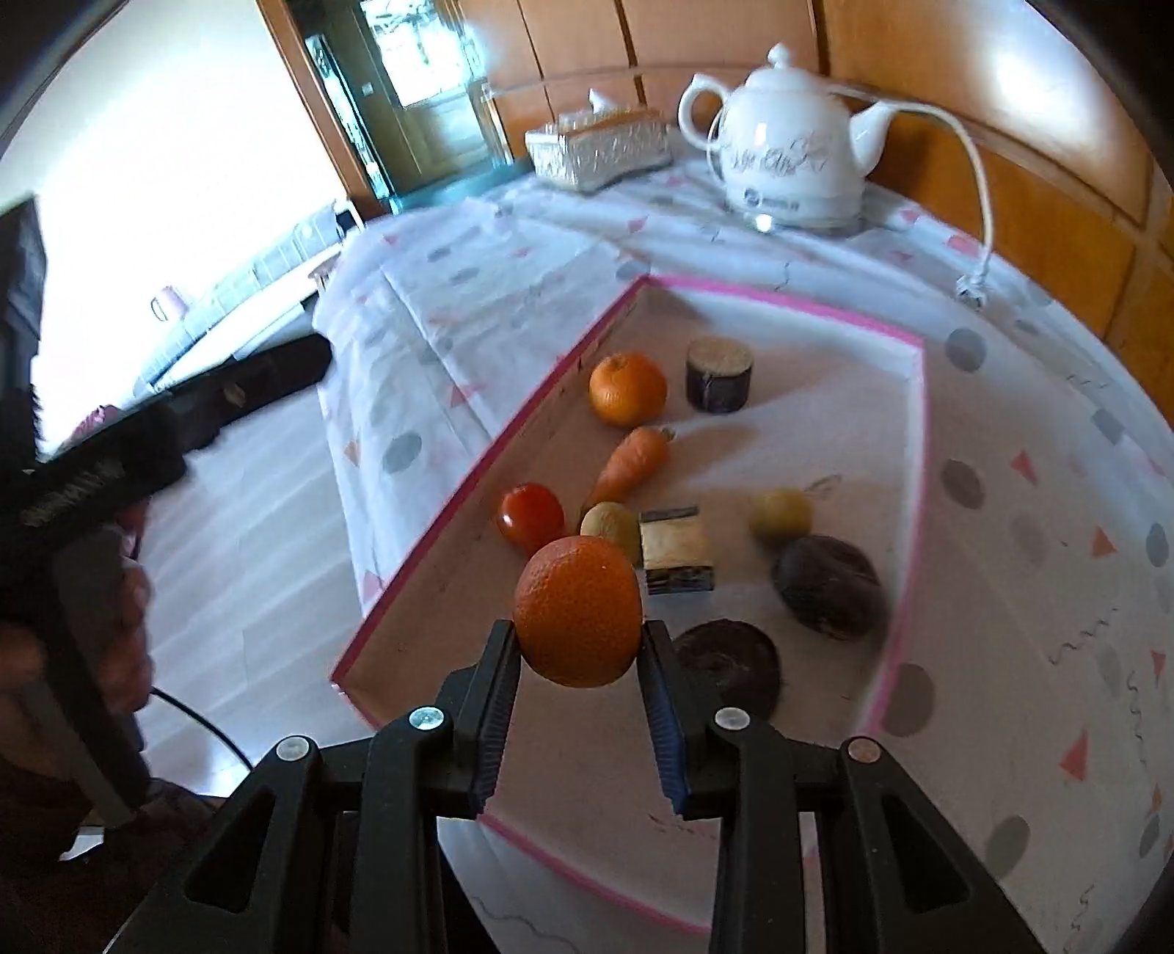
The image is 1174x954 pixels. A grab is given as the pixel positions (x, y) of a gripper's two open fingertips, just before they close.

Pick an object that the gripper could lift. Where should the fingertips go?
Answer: [[668, 384], [770, 387]]

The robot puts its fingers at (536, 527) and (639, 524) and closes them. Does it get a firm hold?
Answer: No

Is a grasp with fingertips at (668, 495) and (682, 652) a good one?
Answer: Yes

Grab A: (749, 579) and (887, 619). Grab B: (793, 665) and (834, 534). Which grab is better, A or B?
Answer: B

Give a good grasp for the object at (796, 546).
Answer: [[817, 676], [819, 532]]

